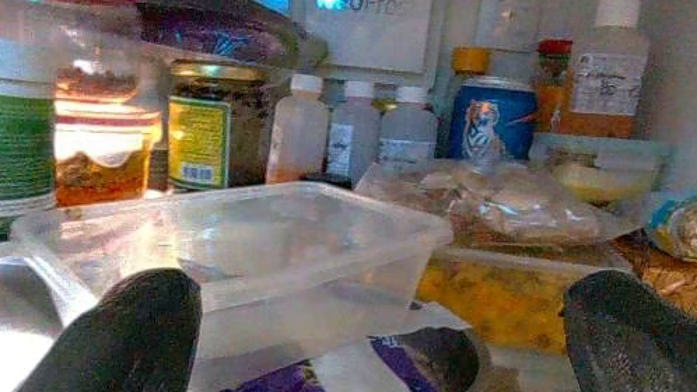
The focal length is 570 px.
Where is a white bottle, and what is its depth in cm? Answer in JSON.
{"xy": [407, 126], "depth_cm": 44.0}
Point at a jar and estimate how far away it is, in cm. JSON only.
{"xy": [220, 102], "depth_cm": 34.5}
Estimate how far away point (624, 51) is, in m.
0.391
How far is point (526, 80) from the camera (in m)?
0.482
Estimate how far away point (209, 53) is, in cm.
38.7
